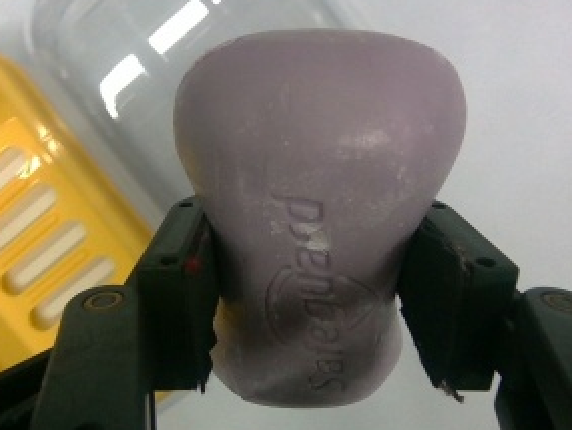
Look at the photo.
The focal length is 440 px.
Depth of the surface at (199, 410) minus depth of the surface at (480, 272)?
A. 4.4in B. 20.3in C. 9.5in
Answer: A
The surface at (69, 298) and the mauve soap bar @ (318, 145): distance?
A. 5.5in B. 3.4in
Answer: A
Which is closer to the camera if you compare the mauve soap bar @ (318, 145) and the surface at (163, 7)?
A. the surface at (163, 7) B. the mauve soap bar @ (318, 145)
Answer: B
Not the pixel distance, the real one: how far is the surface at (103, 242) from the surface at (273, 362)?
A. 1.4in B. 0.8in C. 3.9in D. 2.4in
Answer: C
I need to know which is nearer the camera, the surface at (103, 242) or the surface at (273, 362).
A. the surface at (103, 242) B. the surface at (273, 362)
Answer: B
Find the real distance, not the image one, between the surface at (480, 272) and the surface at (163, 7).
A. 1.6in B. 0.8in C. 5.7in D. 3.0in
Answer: C
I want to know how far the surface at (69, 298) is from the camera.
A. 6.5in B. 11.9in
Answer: A
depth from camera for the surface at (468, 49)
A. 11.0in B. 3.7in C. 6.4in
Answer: C
